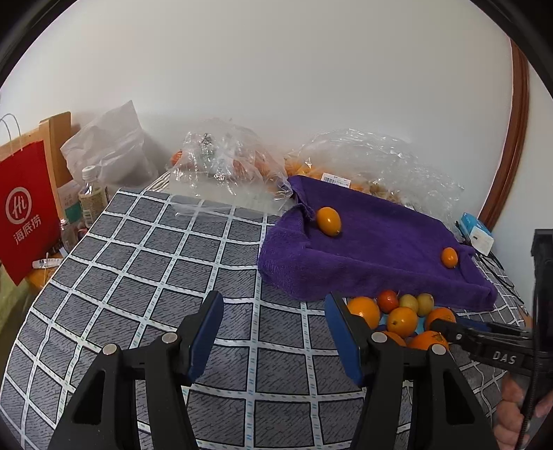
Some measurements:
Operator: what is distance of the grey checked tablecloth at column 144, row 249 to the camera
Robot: 19 centimetres
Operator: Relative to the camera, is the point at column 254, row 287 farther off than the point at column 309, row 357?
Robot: yes
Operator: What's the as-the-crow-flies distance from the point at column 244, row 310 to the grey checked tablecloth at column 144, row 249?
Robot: 12 centimetres
